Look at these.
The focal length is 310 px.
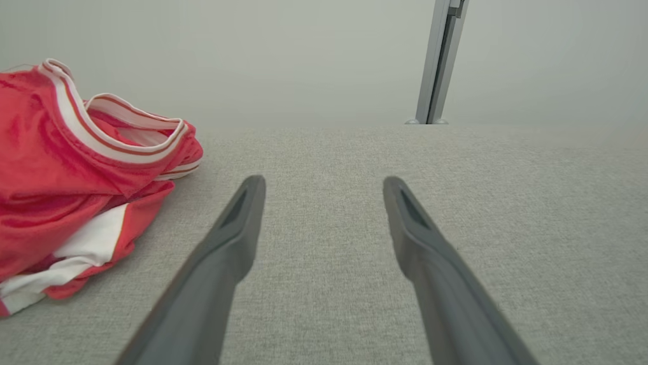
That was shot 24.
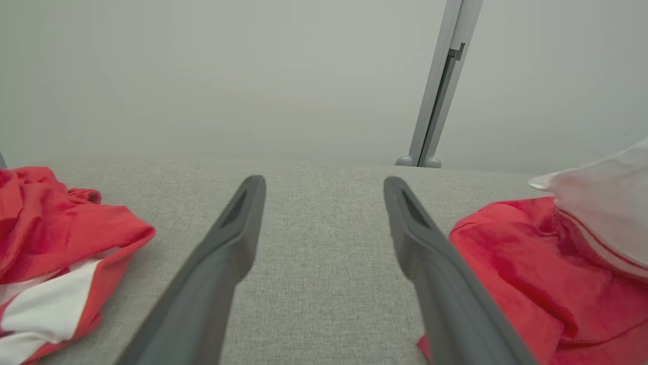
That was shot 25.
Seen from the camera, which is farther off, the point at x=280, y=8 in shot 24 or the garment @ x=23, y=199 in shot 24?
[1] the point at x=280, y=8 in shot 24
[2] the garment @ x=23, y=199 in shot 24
[1]
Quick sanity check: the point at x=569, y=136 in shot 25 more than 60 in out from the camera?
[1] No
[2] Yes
[1]
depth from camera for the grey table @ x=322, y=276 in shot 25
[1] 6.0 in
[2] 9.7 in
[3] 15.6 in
[2]
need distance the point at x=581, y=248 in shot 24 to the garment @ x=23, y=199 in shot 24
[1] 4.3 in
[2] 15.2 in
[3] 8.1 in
[2]
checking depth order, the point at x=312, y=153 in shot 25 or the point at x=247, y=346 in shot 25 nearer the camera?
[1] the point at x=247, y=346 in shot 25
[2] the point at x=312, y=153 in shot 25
[1]
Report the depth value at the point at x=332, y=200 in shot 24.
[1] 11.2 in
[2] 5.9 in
[1]
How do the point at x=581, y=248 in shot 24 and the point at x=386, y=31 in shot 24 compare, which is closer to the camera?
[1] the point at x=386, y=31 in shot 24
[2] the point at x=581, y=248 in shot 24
[2]
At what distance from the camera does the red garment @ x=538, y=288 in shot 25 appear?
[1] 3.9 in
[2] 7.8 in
[2]
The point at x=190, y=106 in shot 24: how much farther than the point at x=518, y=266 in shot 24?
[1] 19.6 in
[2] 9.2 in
[1]
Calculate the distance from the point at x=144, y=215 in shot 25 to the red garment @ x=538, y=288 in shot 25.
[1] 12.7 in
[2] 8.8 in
[1]
